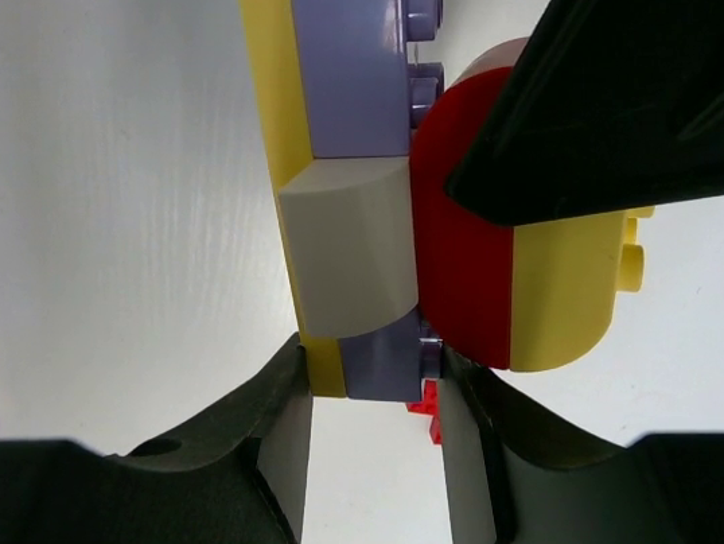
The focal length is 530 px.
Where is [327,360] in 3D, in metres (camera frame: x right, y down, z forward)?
(-0.008, 0.021, 0.126)

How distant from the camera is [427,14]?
9.0cm

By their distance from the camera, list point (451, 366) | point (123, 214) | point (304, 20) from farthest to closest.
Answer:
point (123, 214) > point (451, 366) > point (304, 20)

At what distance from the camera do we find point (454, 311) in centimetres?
11.2

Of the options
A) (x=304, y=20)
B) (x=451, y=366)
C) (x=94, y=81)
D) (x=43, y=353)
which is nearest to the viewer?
(x=304, y=20)

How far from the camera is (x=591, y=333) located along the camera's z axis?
0.105m

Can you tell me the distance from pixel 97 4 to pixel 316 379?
0.523 ft

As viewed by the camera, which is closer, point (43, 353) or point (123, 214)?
point (123, 214)

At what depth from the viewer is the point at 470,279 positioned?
0.107 metres

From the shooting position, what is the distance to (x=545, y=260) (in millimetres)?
99

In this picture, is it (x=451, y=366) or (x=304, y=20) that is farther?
(x=451, y=366)

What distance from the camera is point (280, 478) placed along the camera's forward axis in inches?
3.71

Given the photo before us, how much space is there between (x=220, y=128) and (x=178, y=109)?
1.7 cm

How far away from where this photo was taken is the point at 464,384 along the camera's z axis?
0.103 meters

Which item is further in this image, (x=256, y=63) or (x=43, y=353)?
(x=43, y=353)

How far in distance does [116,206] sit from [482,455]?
193 mm

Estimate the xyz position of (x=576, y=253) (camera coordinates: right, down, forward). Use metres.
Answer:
(0.039, -0.003, 0.096)

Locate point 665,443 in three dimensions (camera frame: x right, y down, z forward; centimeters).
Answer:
(2.1, 1.2, 3.6)

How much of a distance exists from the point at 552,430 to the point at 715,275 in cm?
25.5

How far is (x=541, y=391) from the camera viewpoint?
29.3 centimetres

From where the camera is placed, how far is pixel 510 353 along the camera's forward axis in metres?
0.113

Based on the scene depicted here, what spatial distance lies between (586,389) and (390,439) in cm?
11.5

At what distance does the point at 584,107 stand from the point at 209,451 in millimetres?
69
